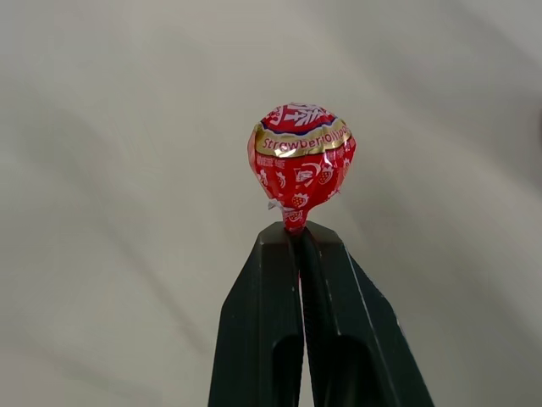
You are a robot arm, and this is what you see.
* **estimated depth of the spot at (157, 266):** 12.9 cm
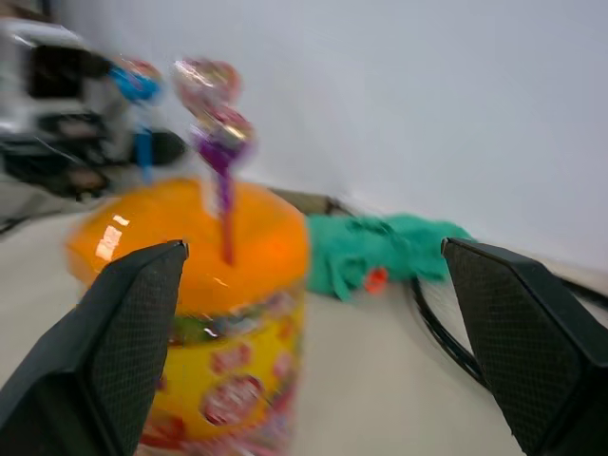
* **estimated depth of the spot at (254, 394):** 22.6 cm
